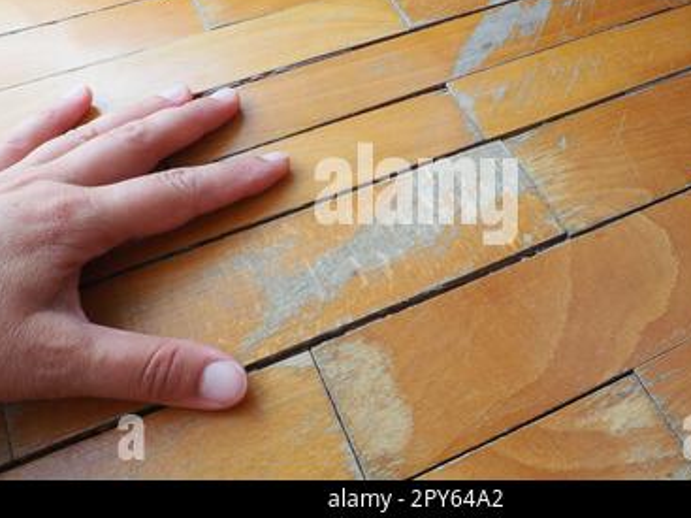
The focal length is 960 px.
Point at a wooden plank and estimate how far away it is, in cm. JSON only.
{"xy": [279, 291], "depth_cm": 37.5}
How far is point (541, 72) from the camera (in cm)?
45.1
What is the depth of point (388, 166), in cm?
41.2
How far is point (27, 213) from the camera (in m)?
0.349
